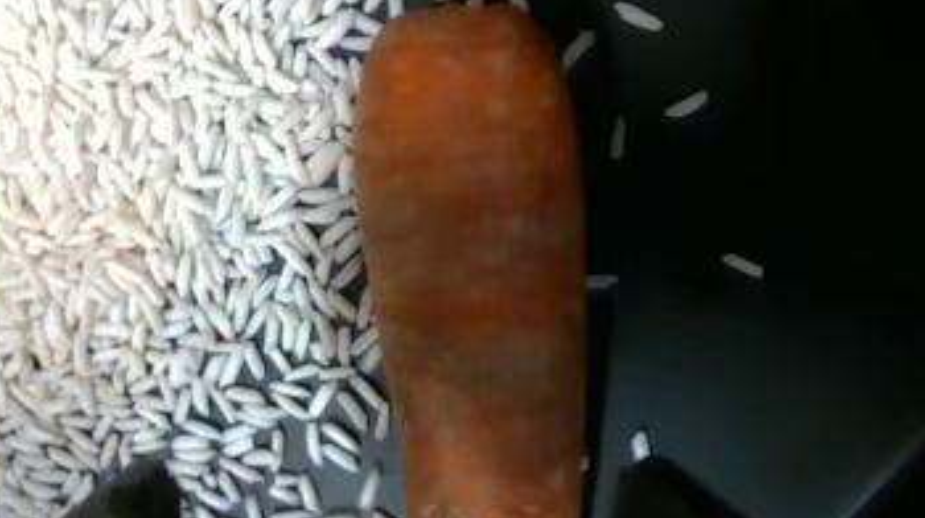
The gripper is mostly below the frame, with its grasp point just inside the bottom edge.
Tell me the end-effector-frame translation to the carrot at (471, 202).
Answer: Right by 0.4 inches, up by 1.2 inches and forward by 0.6 inches.
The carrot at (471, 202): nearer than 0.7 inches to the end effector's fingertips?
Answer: Nope.
